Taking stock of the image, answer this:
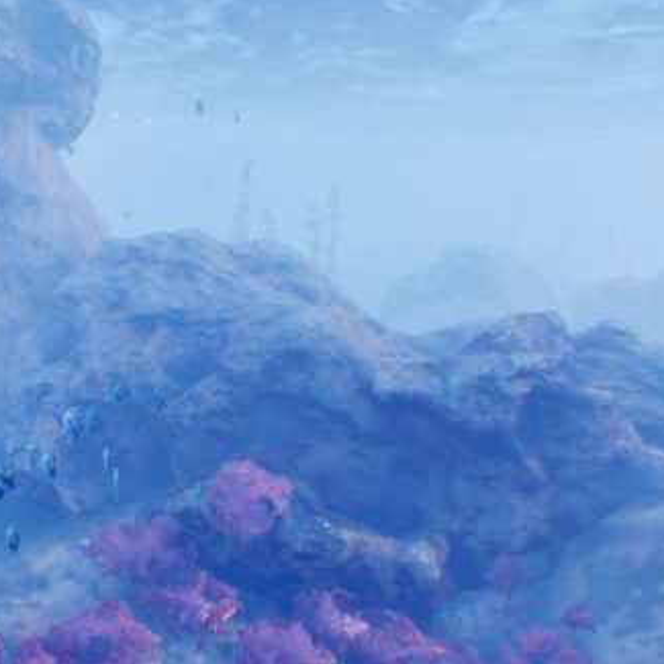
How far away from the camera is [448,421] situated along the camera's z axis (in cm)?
1061

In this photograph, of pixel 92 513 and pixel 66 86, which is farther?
pixel 66 86

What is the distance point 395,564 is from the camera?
9492 millimetres

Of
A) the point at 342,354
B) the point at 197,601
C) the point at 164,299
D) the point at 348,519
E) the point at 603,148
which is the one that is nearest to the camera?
the point at 197,601

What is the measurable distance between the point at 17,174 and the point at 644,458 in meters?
15.7

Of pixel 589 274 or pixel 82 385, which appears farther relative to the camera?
pixel 589 274

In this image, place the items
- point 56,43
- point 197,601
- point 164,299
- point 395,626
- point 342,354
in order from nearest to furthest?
point 197,601 < point 395,626 < point 342,354 < point 164,299 < point 56,43

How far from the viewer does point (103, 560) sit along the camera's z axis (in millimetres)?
8962

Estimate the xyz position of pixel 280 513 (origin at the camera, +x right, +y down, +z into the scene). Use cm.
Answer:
(-80, 275, 954)

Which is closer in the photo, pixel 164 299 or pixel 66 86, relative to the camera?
pixel 164 299

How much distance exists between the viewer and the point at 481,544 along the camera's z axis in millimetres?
10224

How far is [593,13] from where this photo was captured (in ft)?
84.3

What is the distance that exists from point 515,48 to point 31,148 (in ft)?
69.6

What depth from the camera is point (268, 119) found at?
50358 mm

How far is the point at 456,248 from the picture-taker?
3257 centimetres

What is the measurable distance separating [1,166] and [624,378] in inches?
608

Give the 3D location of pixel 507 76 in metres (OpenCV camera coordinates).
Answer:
(8.23, -12.39, 36.36)

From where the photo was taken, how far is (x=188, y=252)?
15.3 meters

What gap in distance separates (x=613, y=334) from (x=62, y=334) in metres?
11.3

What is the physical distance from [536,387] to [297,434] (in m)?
3.97

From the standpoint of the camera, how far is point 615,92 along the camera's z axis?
1645 inches

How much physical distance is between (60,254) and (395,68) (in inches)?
874

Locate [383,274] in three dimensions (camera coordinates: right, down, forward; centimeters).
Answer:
(288, -342, 4430)
